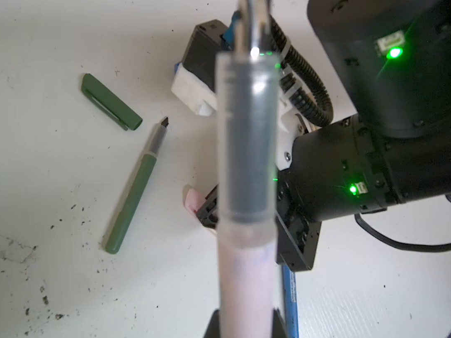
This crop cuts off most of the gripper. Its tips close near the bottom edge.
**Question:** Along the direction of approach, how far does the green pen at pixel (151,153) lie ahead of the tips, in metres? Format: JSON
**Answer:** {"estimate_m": 0.162}

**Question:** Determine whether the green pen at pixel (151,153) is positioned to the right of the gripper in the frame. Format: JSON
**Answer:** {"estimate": false}

